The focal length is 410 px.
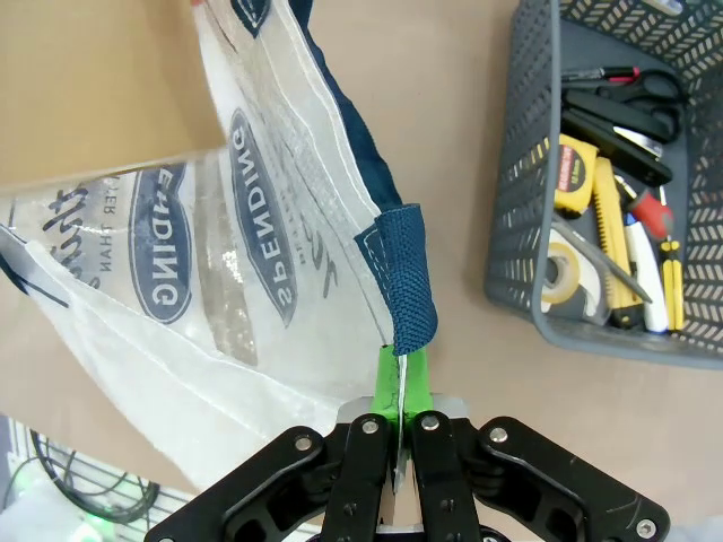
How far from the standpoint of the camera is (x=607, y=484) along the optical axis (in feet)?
0.239

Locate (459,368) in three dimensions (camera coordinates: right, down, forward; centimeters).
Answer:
(8.0, 7.4, 32.5)

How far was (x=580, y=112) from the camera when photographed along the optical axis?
0.973 feet

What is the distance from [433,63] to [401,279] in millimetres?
273

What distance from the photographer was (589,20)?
0.300m

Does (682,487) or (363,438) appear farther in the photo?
(682,487)

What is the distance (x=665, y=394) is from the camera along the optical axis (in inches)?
12.81

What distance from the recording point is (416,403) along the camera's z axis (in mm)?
117

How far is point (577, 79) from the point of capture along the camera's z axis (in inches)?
12.25

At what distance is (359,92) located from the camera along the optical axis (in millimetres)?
324

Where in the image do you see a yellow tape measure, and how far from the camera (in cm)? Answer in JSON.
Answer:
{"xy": [575, 168], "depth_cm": 29.7}

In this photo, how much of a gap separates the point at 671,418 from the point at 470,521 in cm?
41.0

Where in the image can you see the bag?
(168, 281)

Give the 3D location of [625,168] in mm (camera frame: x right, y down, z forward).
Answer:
(239, -100, 310)

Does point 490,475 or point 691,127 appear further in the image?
point 691,127

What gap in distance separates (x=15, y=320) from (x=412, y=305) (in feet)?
1.438

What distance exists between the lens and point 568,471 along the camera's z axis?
8.0cm

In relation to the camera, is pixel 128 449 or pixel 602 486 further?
pixel 128 449

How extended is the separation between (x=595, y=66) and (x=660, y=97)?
0.253ft
